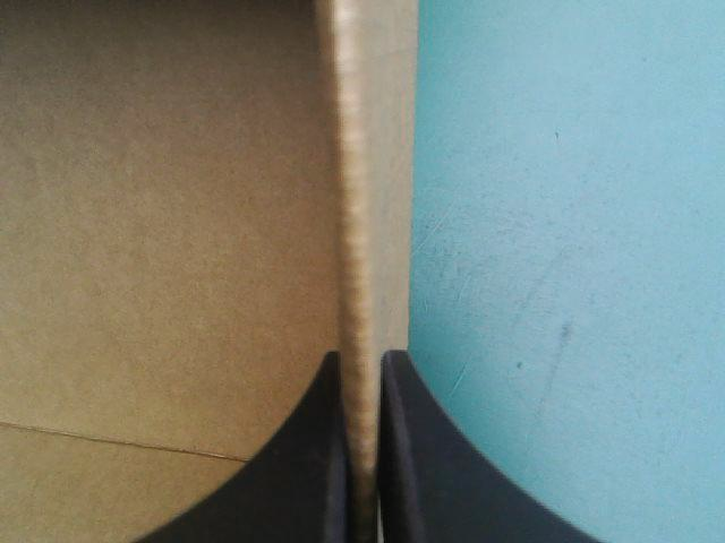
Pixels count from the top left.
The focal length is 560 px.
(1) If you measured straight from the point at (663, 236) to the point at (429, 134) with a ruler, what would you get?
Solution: 17.9 cm
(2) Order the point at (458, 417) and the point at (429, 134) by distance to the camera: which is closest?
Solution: The point at (458, 417)
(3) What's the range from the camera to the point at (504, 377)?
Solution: 37.1 cm
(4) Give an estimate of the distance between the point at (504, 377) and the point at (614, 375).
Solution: 6.7 cm
